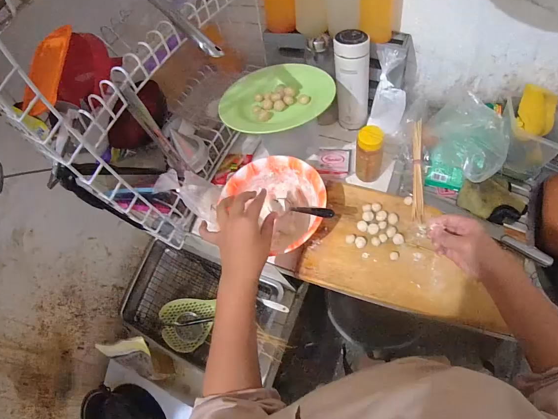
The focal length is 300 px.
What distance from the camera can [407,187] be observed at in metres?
0.56

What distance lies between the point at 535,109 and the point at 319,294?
1.01 metres

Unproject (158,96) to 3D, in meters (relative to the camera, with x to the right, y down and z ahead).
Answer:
(-0.278, -0.250, 0.612)

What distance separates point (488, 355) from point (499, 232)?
130.4 centimetres

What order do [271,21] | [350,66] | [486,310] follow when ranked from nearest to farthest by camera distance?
[486,310]
[350,66]
[271,21]

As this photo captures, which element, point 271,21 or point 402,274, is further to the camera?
point 271,21

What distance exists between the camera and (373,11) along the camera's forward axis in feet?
1.50

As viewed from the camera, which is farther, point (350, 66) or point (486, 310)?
point (350, 66)

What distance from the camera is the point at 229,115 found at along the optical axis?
49.2cm

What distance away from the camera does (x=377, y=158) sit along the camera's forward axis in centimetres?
52.6

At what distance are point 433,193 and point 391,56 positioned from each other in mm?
280

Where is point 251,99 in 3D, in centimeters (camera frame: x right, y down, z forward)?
(-5.6, -19.6, 52.1)

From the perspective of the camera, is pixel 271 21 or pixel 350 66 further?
pixel 271 21

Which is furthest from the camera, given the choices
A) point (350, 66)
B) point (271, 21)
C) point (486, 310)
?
point (271, 21)

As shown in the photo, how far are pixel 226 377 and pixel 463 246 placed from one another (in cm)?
35.6

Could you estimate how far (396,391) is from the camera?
0.23 metres

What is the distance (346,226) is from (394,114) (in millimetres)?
237

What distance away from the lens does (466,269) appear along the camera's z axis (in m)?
0.35

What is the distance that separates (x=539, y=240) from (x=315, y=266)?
1.522 ft

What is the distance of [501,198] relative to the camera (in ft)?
1.62

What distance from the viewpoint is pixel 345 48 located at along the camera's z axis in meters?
0.46

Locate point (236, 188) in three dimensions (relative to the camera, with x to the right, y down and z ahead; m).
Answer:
(-0.077, -0.038, 0.549)

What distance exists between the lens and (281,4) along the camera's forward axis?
1.670 feet
